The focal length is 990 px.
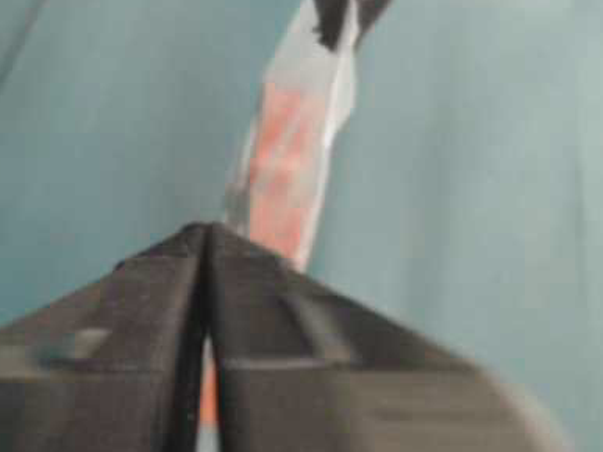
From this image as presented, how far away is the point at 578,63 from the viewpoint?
700 mm

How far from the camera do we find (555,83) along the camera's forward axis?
676 millimetres

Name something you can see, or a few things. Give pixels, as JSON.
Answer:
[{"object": "bag", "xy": [299, 132]}]

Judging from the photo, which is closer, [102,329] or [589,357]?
[102,329]

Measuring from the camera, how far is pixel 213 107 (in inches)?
22.20

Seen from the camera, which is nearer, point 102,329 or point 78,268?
point 102,329

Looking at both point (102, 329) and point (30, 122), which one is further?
point (30, 122)

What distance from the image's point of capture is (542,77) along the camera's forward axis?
677mm

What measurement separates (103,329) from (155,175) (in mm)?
428

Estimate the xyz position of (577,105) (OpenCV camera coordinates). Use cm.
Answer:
(18.2, -8.0, 66.8)

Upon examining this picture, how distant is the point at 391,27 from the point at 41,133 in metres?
0.259

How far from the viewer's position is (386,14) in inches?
26.34

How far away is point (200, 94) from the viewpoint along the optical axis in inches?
22.32

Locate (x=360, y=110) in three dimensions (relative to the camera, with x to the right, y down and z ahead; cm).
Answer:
(3.5, -6.9, 60.0)

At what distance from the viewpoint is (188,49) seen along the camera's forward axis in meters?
0.589

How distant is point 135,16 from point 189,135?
99 mm

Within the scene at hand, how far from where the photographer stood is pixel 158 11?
0.603 m

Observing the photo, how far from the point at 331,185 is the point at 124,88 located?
0.128 meters
